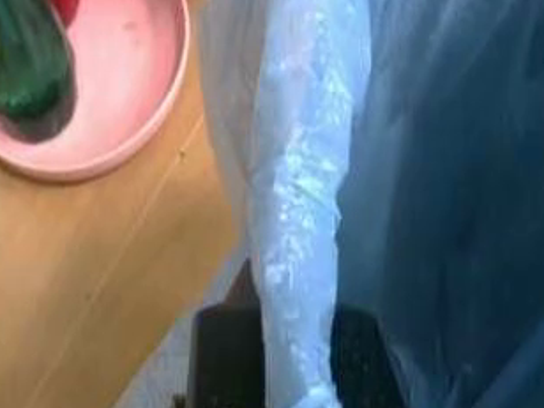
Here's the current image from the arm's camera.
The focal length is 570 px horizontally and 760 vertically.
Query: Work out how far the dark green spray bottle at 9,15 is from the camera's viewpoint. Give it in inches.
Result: approx. 16.7 in
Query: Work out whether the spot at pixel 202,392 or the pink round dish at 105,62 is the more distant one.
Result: the pink round dish at 105,62
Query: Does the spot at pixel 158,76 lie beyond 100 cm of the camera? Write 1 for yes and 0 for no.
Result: 0
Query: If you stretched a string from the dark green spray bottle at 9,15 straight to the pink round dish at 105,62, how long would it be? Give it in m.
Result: approx. 0.117 m
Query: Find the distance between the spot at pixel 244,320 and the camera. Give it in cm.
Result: approx. 11.6 cm
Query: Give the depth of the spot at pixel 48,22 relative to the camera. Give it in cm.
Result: approx. 45.5 cm
